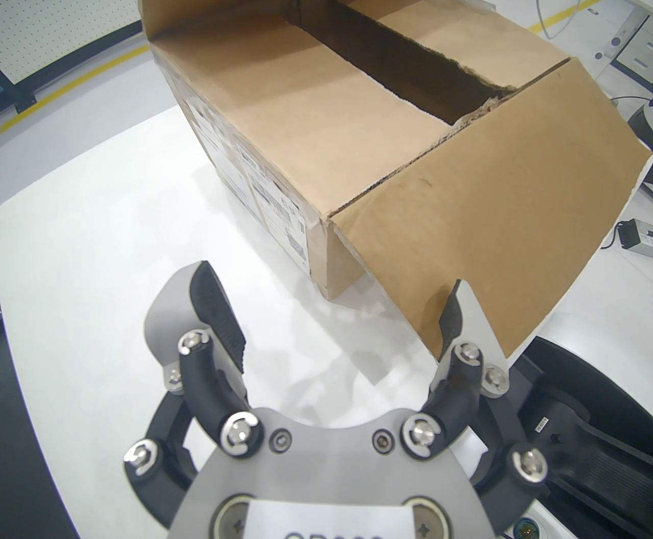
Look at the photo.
1. What's the camera's distance to point (x=497, y=290)? Reply in plain English.
From the lens, point (x=497, y=290) is about 138 millimeters away.
2. Which is the more faraway one, point (x=278, y=247) or point (x=556, y=360)? Reply in plain English.
Out of point (x=278, y=247) and point (x=556, y=360), the one further from the camera is point (x=556, y=360).
3. Estimate the distance that separates point (x=278, y=247) and point (x=548, y=86). Reply in plain English.
Point (x=278, y=247) and point (x=548, y=86) are 288 millimeters apart.
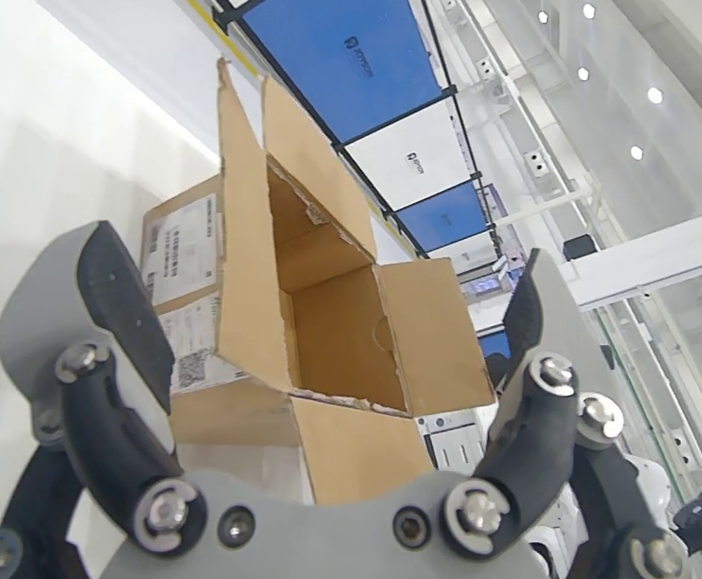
4. What's the camera's distance to point (x=480, y=222)? Reply in plain English.
From the lens, point (x=480, y=222) is about 4722 millimeters away.
5. Which is the more faraway one, point (x=278, y=575) or point (x=336, y=110)? Reply in plain English.
Out of point (x=278, y=575) and point (x=336, y=110), the one further from the camera is point (x=336, y=110).
6. Estimate the distance that separates point (x=354, y=325) and point (x=278, y=575). Reply in plain English.
Point (x=354, y=325) and point (x=278, y=575) are 573 millimeters apart.
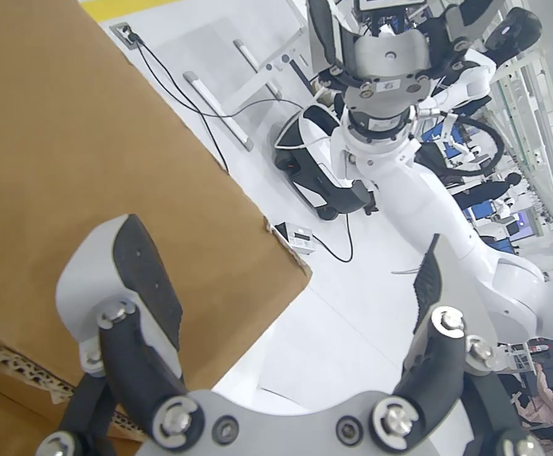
7. What's the camera's distance to point (x=108, y=349)? Reply in plain English.
From the lens, point (x=108, y=349) is about 75 millimeters away.
8. Which is the more faraway one, point (x=523, y=281) or point (x=271, y=170)? Reply in plain English.
Out of point (x=523, y=281) and point (x=271, y=170), the one further from the camera is point (x=271, y=170).
9. Estimate the distance that separates point (x=337, y=242) and point (x=271, y=170). Reply in plain English.
Point (x=337, y=242) and point (x=271, y=170) are 725 millimeters apart.
